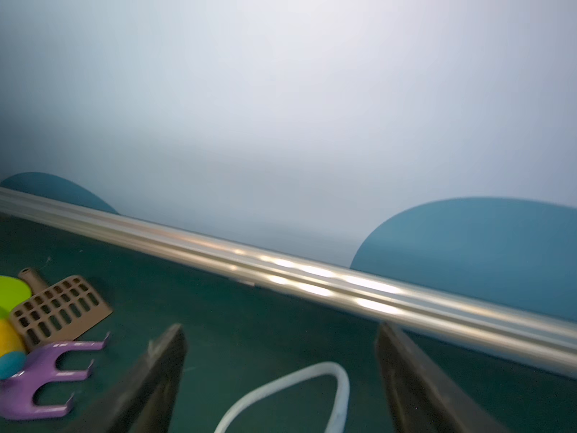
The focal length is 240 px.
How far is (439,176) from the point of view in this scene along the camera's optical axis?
0.853ft

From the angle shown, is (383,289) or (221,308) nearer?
(383,289)

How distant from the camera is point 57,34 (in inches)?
12.20

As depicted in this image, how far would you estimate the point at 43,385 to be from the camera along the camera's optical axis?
0.261 metres

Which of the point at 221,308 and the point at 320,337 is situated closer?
the point at 320,337

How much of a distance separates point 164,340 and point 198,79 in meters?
0.293

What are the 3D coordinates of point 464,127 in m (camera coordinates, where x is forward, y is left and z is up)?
(0.234, -0.166, 0.079)

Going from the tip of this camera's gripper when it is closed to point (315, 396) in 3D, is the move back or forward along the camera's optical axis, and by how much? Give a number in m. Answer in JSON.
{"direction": "forward", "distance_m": 0.177}

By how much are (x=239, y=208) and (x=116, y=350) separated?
22.6 cm

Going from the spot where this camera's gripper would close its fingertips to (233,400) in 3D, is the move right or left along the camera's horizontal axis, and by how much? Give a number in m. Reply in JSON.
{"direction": "left", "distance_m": 0.055}

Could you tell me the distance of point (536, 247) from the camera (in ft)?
0.860

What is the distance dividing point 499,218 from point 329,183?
6.92 inches

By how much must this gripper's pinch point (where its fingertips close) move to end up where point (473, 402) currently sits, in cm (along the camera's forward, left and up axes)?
(-4.1, -4.4, 0.8)

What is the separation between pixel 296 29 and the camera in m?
0.237

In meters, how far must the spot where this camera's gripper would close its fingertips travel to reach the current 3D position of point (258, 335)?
0.254

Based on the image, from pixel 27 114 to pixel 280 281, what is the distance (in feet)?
1.686

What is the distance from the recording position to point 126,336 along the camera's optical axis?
31.3 centimetres

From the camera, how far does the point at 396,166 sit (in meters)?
0.270

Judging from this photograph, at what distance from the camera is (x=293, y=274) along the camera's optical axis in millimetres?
308

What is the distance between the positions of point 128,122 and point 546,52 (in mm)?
469

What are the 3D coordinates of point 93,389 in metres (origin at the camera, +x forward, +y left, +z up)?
(0.262, 0.212, -0.174)

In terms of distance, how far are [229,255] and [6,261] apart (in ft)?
1.406

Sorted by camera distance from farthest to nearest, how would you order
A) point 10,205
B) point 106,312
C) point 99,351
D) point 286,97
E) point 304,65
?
point 10,205, point 106,312, point 99,351, point 286,97, point 304,65

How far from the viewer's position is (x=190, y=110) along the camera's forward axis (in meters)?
0.311

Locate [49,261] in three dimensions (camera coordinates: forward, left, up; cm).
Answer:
(41.5, 42.6, -7.4)

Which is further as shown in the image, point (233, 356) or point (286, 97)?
point (233, 356)

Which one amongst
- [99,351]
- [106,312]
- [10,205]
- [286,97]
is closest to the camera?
[286,97]
